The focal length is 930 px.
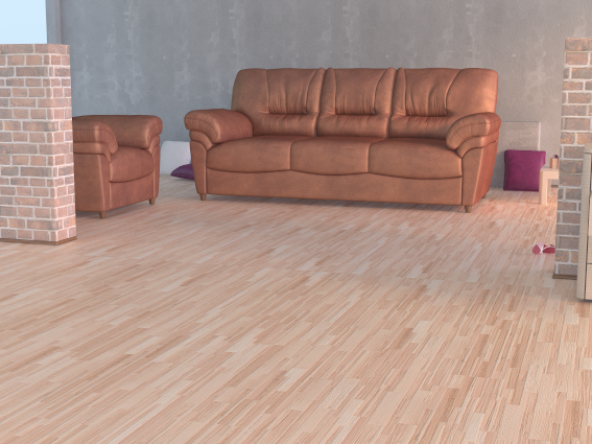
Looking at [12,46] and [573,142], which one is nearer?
[573,142]

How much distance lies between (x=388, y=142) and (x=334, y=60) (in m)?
1.97

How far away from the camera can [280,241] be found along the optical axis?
5.06 m

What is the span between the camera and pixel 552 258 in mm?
4604

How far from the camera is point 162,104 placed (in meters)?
8.63

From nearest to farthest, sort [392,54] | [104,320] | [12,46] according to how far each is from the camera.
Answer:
[104,320]
[12,46]
[392,54]

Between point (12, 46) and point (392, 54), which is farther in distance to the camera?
point (392, 54)

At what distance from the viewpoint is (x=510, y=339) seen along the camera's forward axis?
3.18 metres

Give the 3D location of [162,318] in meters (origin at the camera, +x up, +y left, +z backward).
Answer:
(-0.36, 0.50, -3.44)

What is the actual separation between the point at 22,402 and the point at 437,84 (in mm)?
4879

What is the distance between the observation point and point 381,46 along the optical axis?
791 cm

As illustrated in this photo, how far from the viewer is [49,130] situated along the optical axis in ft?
15.9

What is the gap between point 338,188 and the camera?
21.0 feet

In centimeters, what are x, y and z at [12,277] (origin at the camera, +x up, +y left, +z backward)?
(-25, 127, -414)

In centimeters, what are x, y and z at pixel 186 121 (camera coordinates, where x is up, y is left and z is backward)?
(72, 79, -667)

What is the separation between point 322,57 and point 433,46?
0.98 meters

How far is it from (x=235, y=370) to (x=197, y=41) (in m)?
6.02

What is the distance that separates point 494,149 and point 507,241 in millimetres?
1760

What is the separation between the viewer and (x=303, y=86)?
713 centimetres

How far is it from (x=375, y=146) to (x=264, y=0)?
2.51 m

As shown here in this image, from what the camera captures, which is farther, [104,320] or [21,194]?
[21,194]

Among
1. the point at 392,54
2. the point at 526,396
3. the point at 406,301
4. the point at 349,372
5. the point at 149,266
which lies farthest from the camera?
the point at 392,54

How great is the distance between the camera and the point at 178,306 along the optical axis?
142 inches
